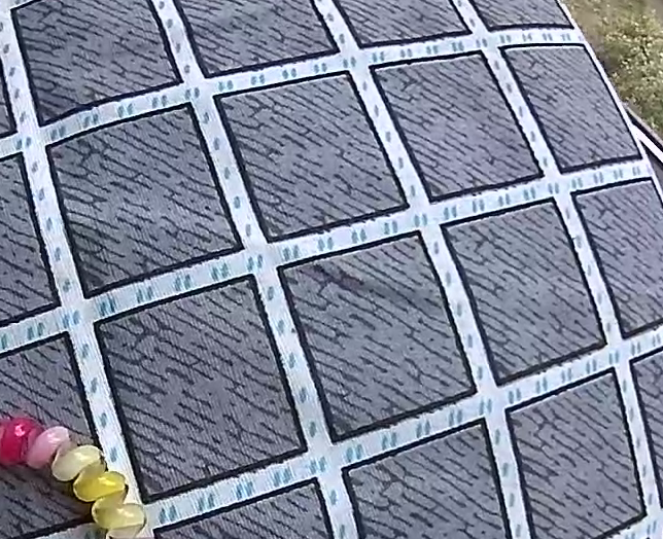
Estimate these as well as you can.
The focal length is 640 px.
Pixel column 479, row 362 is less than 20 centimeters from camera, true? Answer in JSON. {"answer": true}
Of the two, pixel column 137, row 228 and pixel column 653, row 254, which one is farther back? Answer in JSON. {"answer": "pixel column 653, row 254"}
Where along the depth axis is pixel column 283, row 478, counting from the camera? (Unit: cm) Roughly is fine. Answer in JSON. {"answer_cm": 12}
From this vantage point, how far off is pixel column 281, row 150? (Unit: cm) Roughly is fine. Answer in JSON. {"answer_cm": 14}
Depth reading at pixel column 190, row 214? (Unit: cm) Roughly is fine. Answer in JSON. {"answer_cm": 13}
